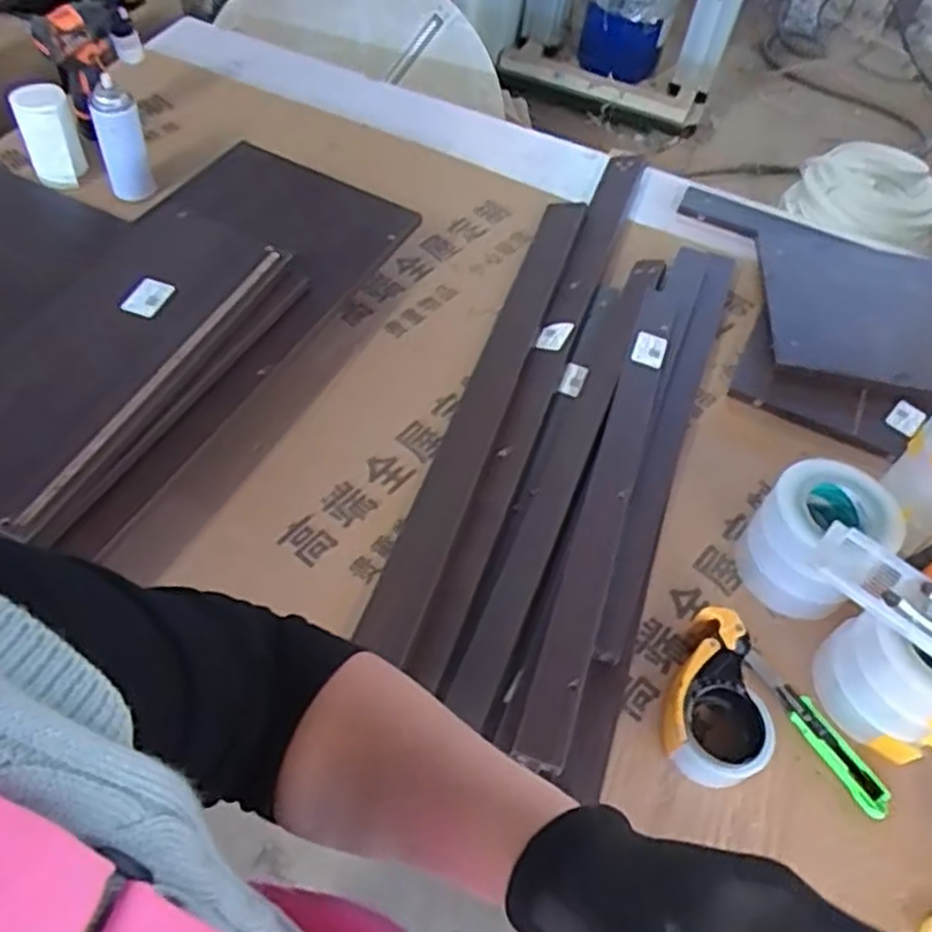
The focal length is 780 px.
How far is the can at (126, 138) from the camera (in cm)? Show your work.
Opposite edges: (104, 72), (136, 203)
Physical size ~ 20.1 cm
Size in the image = sqrt((136 - 104)**2 + (203 - 72)**2) = 135 px
Distance from the camera = focal length * physical size / size in the image = 780 * 20.1 / 135 = 116.1 cm
